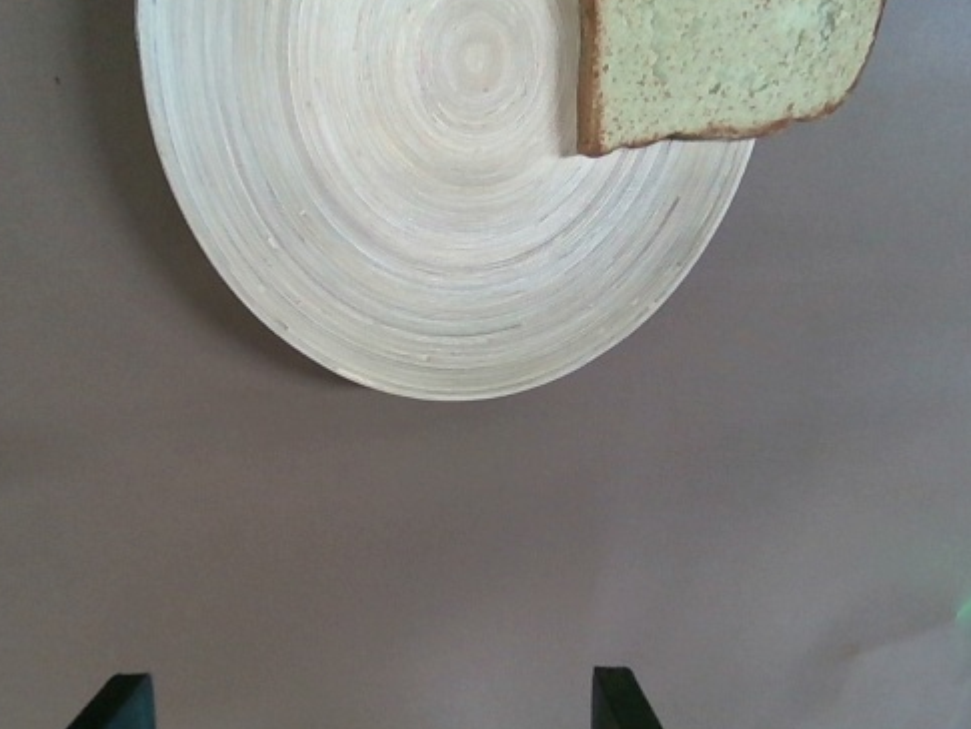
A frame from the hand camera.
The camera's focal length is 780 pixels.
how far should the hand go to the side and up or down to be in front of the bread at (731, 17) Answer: Right: 149 millimetres / up: 216 millimetres
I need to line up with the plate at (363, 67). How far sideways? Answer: Left: 16 millimetres
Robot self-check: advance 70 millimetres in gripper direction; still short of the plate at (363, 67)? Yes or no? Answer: Yes
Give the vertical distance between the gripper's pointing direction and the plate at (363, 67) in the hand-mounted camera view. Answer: Up: 185 millimetres
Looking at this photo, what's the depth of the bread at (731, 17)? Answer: About 348 millimetres
